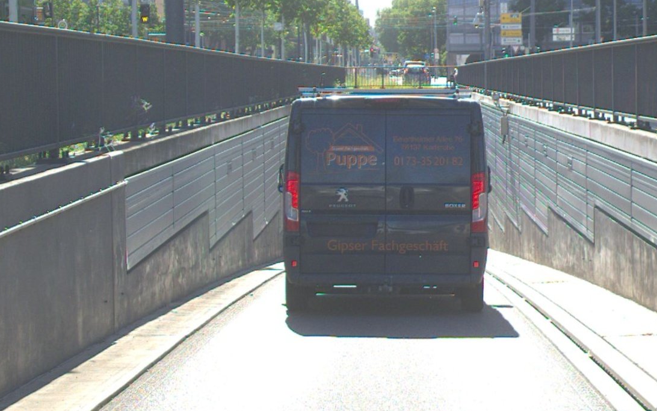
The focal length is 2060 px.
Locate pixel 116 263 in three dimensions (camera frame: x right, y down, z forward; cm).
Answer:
(-167, 45, 1634)

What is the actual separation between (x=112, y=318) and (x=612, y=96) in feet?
43.3

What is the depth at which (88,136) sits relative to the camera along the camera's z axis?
1645cm

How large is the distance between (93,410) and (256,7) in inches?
1597

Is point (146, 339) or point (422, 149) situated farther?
point (422, 149)

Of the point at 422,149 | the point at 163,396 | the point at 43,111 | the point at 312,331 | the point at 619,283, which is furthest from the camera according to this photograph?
the point at 619,283

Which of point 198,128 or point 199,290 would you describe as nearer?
point 199,290

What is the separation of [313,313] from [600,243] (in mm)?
7994

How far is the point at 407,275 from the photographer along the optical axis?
64.7ft

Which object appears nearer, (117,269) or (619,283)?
(117,269)

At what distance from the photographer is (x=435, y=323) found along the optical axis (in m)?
19.1

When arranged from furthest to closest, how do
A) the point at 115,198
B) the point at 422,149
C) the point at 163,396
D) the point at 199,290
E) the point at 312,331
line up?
the point at 199,290 → the point at 422,149 → the point at 312,331 → the point at 115,198 → the point at 163,396

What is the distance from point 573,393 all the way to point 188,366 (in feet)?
9.85

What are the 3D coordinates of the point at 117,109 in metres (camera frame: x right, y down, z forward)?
(-1.84, -0.83, 18.06)

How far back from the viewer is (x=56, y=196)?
13.7 meters

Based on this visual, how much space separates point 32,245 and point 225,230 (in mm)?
12833

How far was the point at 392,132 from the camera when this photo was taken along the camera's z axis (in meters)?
19.7

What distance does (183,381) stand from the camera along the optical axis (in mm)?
13928

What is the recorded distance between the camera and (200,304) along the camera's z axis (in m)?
21.1

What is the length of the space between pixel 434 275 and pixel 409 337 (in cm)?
225

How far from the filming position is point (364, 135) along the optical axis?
64.8 feet

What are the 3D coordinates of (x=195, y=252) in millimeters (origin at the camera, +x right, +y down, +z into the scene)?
(-1445, 500, 22490)

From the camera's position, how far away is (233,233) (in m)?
26.9
